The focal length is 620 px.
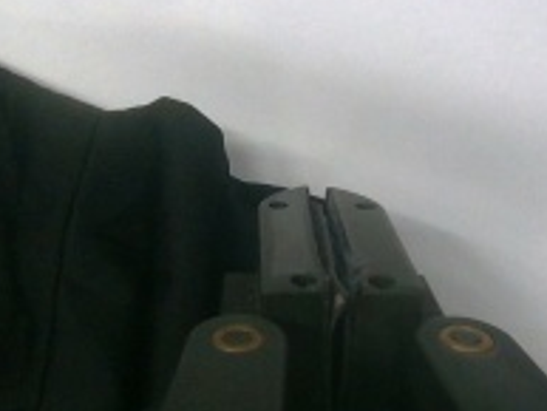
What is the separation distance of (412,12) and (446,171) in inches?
1.60

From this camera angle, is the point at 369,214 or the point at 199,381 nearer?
the point at 199,381

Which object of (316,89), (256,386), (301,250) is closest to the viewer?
(256,386)

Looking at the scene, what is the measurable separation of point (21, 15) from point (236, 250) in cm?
9.3

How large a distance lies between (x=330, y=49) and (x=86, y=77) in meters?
0.057

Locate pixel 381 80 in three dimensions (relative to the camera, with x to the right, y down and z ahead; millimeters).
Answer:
(24, -28, 137)

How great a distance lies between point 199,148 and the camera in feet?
0.400

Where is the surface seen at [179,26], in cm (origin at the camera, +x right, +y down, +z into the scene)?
(-2.3, -4.3, 14.9)

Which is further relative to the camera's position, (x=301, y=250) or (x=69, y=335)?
(x=69, y=335)

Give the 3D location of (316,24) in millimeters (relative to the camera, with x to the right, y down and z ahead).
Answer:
(10, -42, 145)

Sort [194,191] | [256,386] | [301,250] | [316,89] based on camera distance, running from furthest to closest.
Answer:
1. [316,89]
2. [194,191]
3. [301,250]
4. [256,386]

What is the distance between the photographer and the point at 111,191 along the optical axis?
12.5 centimetres

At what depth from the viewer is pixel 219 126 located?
5.32 inches

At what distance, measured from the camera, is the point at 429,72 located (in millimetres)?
137

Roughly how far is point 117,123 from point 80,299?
4.1 centimetres

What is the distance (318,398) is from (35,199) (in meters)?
0.084

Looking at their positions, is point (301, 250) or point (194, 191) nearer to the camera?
point (301, 250)

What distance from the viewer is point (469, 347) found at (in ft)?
0.225

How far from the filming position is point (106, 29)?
15.2 cm

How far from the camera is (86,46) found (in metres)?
0.150

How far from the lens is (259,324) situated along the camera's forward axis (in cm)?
7.3

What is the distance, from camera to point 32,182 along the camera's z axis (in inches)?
5.38

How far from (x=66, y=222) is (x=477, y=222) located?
84 mm
